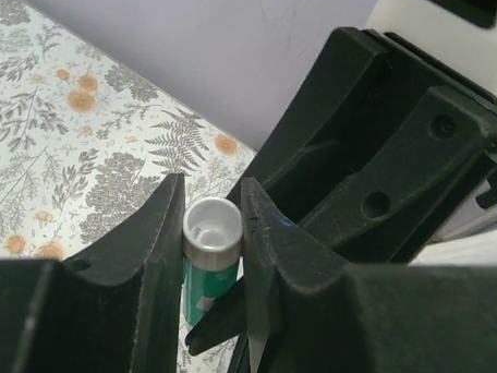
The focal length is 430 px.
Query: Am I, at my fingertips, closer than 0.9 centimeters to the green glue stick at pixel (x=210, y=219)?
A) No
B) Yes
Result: A
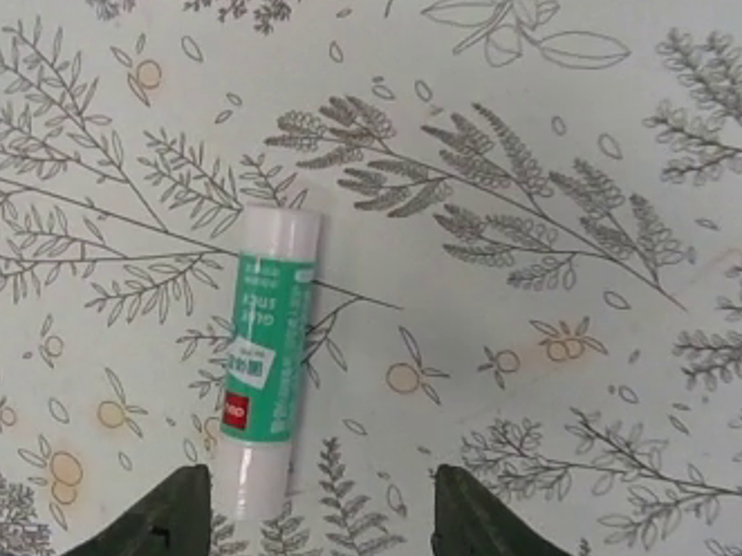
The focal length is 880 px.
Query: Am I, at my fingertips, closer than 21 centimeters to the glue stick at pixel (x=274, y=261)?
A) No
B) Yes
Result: B
